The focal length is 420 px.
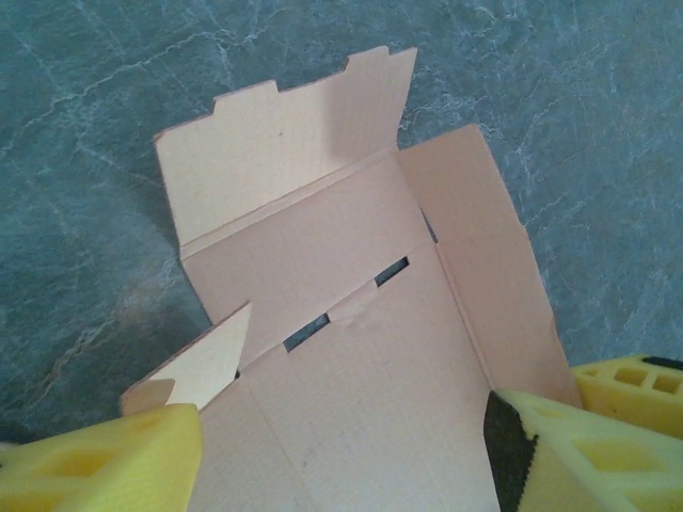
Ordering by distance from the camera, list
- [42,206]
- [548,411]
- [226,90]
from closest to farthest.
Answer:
[548,411]
[42,206]
[226,90]

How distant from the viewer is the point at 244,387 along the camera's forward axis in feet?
0.446

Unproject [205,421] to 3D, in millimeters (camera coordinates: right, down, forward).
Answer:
(-40, 51, 128)

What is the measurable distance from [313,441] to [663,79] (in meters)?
0.433

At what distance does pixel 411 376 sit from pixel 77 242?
0.435ft

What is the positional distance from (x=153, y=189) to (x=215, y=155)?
0.024 m

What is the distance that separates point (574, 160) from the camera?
0.269 metres

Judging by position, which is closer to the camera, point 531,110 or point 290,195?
point 290,195

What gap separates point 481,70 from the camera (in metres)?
0.217

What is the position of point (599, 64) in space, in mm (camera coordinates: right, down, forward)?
(188, -138, 297)

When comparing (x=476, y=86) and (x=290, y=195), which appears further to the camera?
(x=476, y=86)

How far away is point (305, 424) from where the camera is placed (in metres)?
0.148

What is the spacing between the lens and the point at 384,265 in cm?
17.2

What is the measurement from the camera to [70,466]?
2.55 inches

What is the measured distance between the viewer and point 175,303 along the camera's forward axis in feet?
0.410

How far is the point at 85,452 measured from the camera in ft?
0.215

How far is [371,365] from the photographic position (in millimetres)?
166

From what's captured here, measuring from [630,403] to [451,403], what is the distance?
70mm

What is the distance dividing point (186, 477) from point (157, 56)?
11.5 centimetres

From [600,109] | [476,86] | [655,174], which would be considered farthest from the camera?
[655,174]

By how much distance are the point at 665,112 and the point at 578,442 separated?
420mm

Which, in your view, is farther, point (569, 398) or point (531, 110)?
point (531, 110)

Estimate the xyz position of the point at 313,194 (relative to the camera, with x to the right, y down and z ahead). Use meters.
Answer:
(-0.008, -0.023, 0.154)
